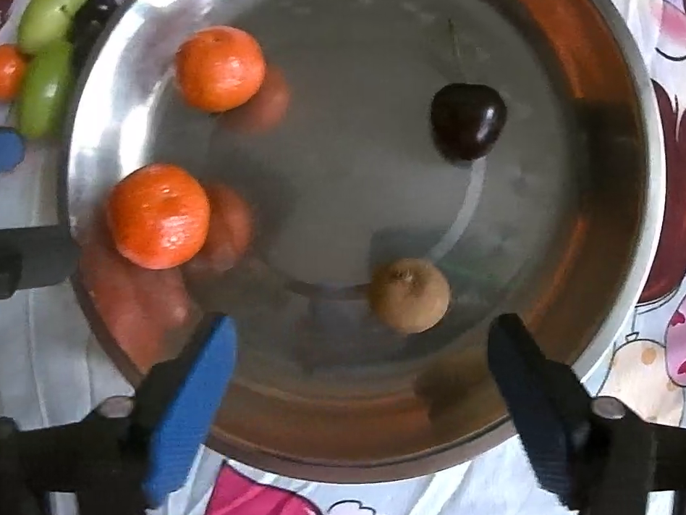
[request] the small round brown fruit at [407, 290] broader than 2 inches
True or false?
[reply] false
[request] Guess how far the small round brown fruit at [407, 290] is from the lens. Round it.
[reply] about 6 inches
